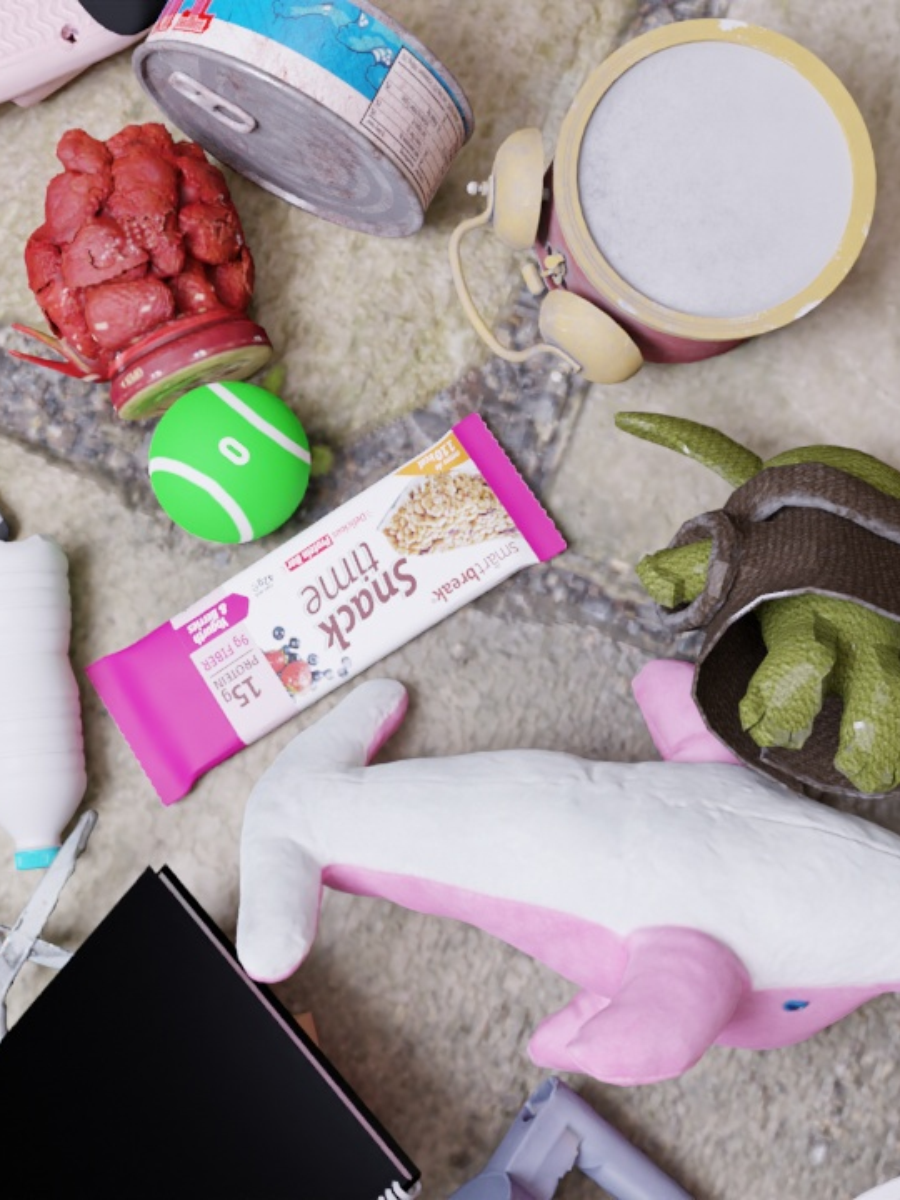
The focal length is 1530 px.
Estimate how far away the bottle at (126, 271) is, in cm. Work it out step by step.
Endpoints: (143, 123), (143, 419)
True size ≈ 12.3 cm
Apparent size = 419 − 123 = 296 px
Distance = focal length × true size / apparent size = 1530 × 12.3 / 296 = 63.6 cm
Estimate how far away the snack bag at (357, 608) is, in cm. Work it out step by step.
Endpoints: (120, 733), (521, 475)
True size ≈ 19.6 cm
Apparent size = √((521 − 120)² + (733 − 475)²) = 477 px
Distance = focal length × true size / apparent size = 1530 × 19.6 / 477 = 62.9 cm
